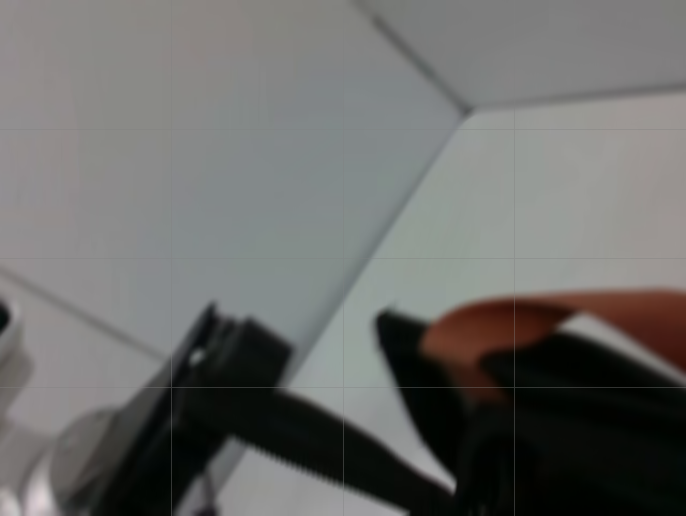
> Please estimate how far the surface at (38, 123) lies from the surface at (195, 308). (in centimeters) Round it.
Around 25 cm
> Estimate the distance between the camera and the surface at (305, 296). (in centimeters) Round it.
Around 78 cm
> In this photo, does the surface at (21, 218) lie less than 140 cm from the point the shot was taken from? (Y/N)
Y
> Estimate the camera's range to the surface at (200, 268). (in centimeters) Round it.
Around 72 cm
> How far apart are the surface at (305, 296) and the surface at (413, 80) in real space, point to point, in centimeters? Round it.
Around 29 cm
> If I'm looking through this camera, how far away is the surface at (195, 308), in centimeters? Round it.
Around 73 cm
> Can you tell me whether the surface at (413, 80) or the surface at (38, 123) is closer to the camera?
The surface at (38, 123)
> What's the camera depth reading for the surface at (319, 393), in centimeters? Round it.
Around 68 cm
